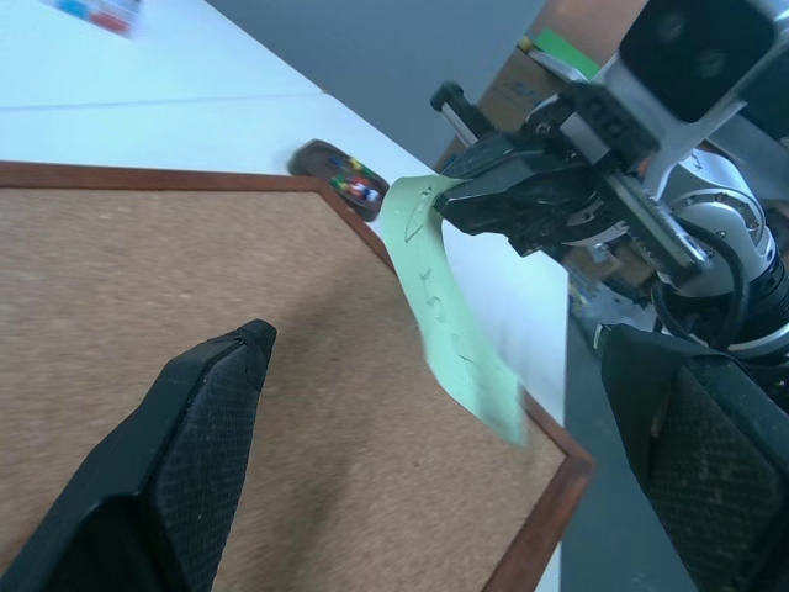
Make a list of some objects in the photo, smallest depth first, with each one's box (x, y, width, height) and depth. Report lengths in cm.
1. cork board: [0, 164, 591, 428]; 21.2 cm
2. colorful push pin: [350, 180, 19, 19]; 45.2 cm

